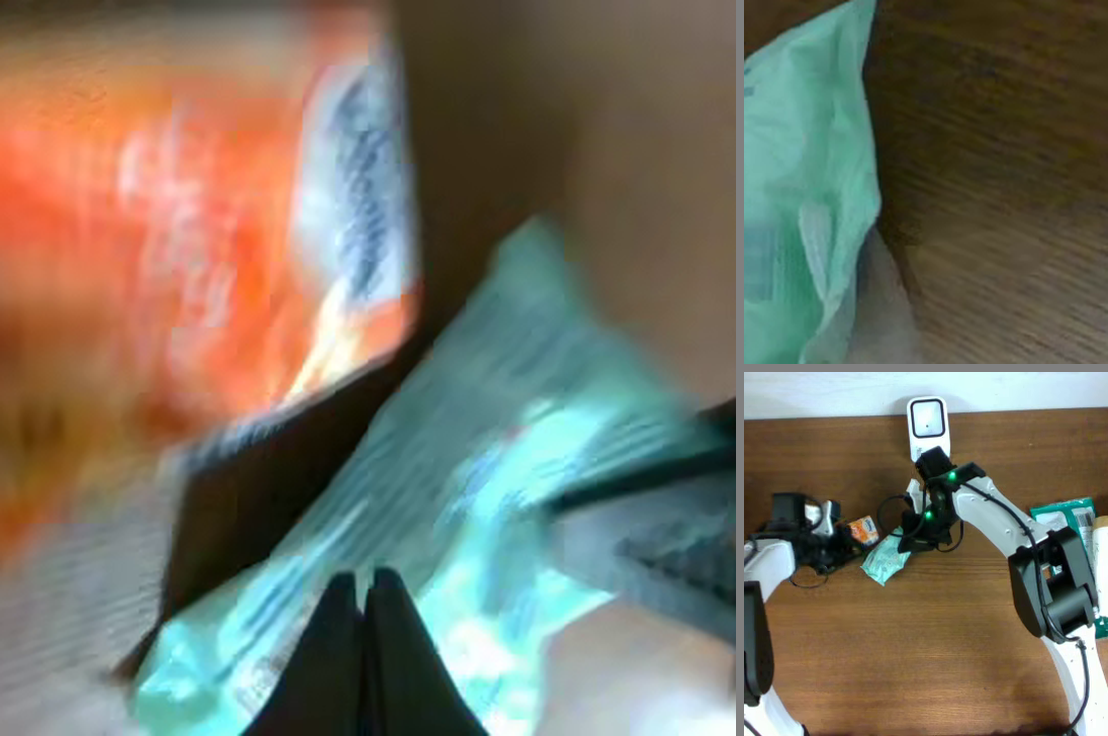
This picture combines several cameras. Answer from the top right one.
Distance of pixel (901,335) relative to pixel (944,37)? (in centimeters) 5.5 centimeters.
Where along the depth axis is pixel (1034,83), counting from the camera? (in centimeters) 8.5 centimeters.
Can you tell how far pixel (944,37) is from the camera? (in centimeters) 8.7 centimeters.
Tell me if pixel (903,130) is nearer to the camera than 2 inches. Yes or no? No.
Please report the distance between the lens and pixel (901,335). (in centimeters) 11.1 centimeters.
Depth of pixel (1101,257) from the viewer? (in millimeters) 91 millimeters.
